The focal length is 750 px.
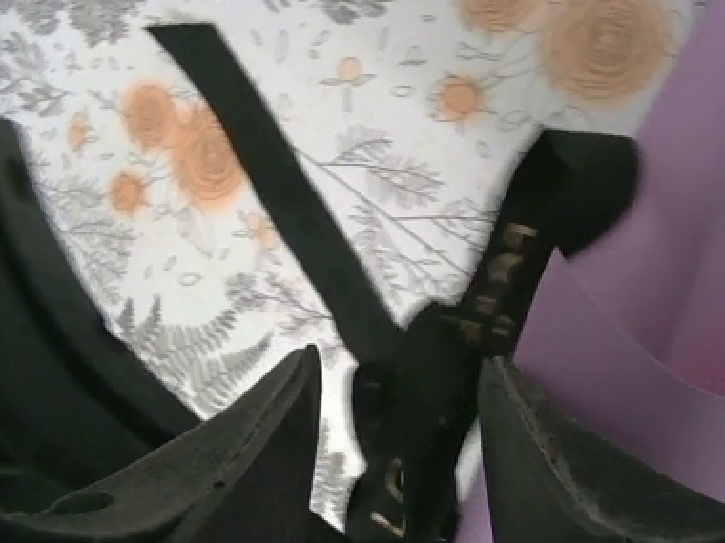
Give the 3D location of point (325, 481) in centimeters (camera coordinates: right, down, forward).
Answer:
(-1.5, 8.7, 31.1)

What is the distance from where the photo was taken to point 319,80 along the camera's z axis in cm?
30.0

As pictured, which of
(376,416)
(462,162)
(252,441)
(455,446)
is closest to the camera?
(252,441)

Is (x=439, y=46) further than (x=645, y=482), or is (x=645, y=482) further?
(x=439, y=46)

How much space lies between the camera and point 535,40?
25.2cm

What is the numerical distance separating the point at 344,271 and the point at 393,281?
2.3 cm

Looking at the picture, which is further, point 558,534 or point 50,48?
point 50,48

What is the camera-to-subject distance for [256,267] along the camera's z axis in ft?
1.060

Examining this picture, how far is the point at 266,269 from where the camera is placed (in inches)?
12.63

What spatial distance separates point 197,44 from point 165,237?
8.8 centimetres

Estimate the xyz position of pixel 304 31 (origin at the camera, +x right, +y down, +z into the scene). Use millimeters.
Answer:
(-23, -96, 302)

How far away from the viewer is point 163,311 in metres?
0.355

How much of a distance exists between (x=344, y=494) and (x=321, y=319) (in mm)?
73

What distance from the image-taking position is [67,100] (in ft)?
1.247

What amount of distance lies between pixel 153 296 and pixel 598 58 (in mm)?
225

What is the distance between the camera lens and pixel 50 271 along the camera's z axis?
4.88 inches

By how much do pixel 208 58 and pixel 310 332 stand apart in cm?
12.8

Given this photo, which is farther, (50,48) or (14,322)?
(50,48)

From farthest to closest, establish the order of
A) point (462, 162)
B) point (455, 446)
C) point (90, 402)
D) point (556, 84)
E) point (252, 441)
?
point (462, 162) > point (556, 84) > point (455, 446) > point (90, 402) > point (252, 441)

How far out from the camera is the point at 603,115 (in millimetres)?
241

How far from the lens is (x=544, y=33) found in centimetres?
25.0

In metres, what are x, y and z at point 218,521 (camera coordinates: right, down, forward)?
(-0.014, 0.024, 0.072)

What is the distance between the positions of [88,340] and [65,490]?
2.7 centimetres
